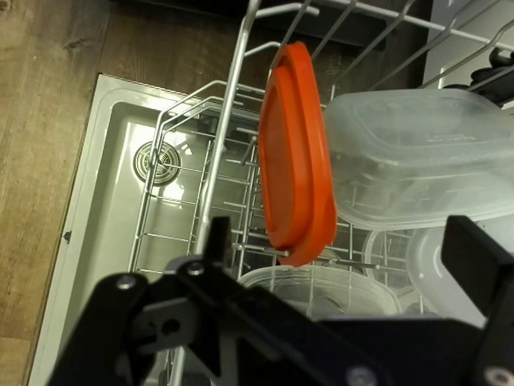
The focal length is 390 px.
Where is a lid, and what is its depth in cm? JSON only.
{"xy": [293, 148], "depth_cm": 24.9}
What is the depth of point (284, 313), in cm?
9.0
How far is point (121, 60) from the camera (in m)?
0.906
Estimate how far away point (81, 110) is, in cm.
88.3
